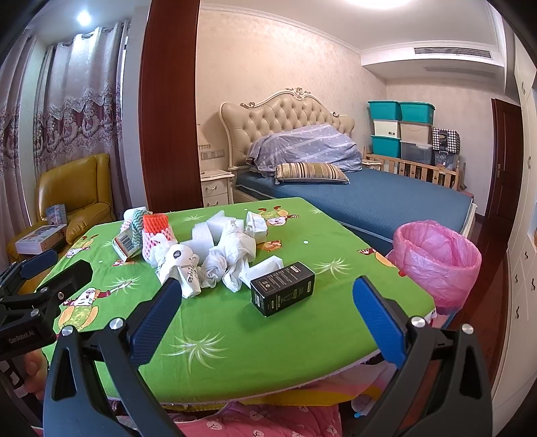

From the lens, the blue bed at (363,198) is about 1.15 m away.
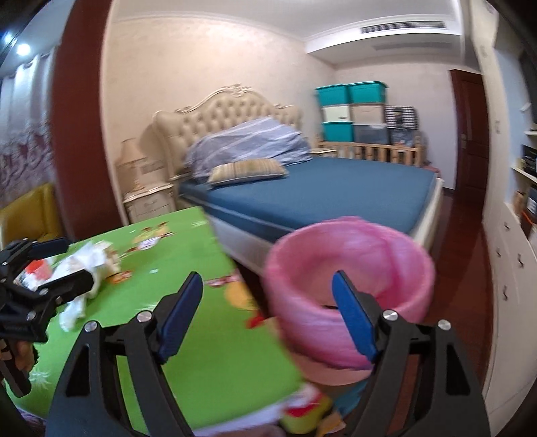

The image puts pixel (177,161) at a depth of 1.91 m.
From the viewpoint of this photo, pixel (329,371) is 0.21 m away.
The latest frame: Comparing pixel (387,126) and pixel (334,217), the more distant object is pixel (387,126).
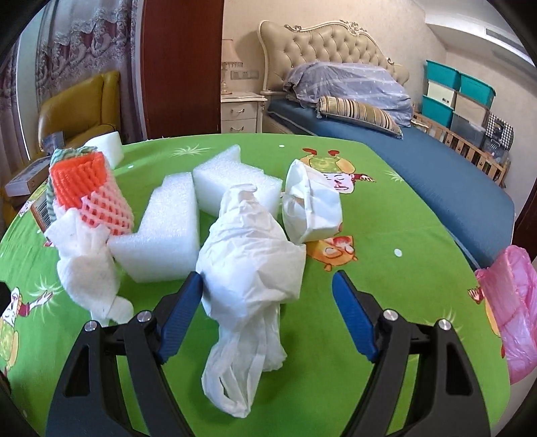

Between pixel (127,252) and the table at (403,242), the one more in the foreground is pixel (127,252).
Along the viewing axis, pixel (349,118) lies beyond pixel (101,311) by 0.95 m.
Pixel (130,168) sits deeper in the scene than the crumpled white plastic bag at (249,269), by 0.19 m.
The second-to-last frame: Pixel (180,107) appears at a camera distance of 1.86 m.
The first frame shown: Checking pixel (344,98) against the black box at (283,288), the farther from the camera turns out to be pixel (344,98).
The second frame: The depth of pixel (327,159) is 2.17 m.
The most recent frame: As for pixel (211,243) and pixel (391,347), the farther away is pixel (211,243).
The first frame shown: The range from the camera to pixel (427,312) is 0.22 m.
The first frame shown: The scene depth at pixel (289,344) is 0.22 m.
